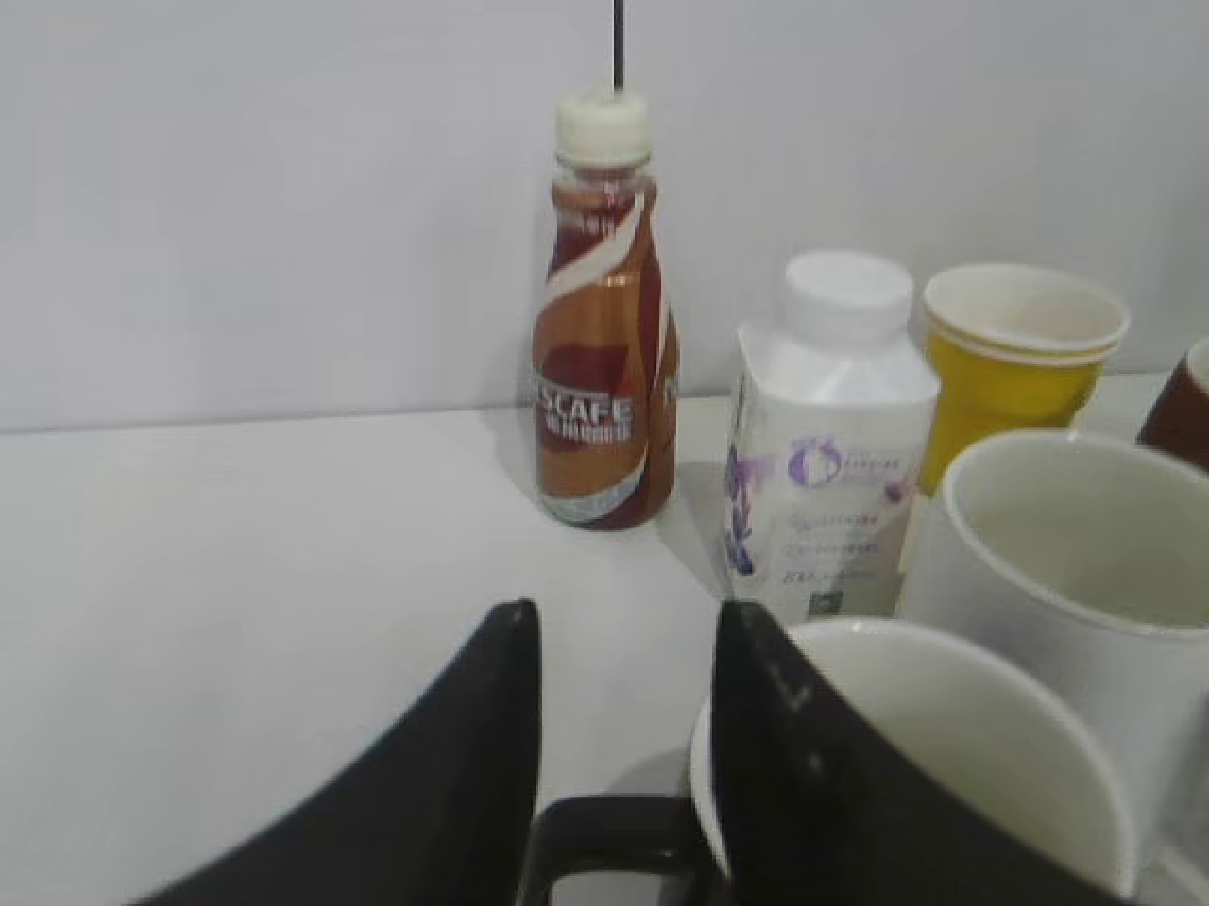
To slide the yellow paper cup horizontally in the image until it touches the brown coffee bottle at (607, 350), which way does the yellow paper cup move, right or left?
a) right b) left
b)
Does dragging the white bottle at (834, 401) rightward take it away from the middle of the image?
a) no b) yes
b)
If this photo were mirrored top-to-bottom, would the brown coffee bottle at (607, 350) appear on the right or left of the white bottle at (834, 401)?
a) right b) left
b)
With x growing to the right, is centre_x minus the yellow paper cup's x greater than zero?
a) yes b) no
b)
